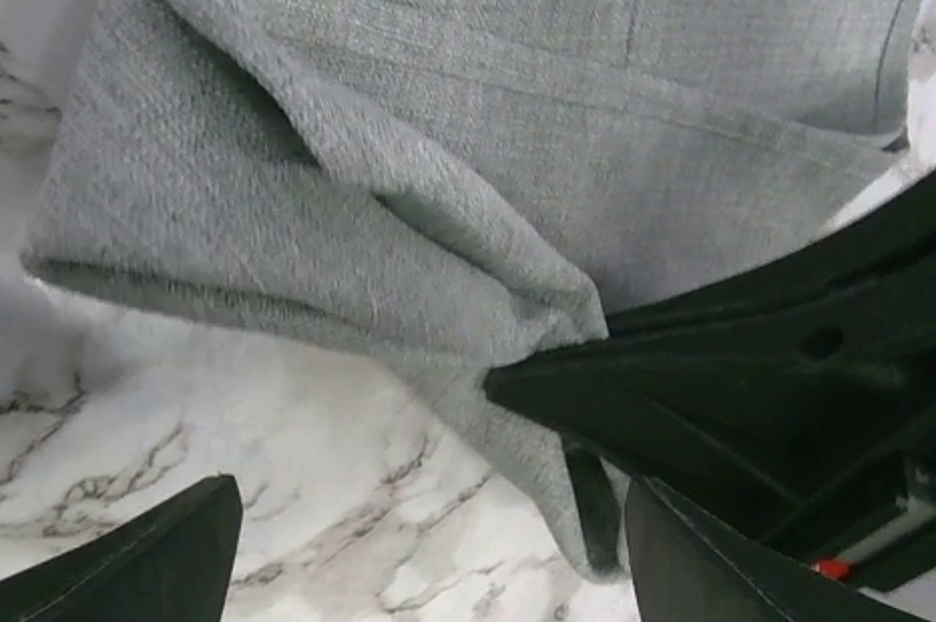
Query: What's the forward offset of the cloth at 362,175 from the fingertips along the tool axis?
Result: 2.8 cm in the pointing direction.
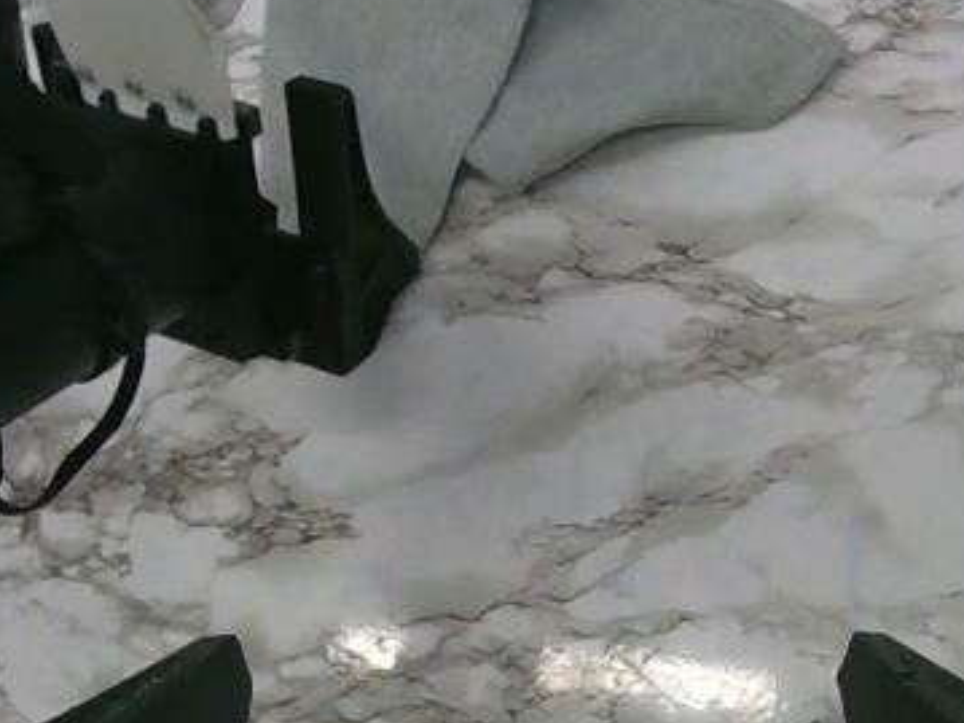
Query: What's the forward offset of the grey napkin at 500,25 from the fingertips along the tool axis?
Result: 37.9 cm in the pointing direction.
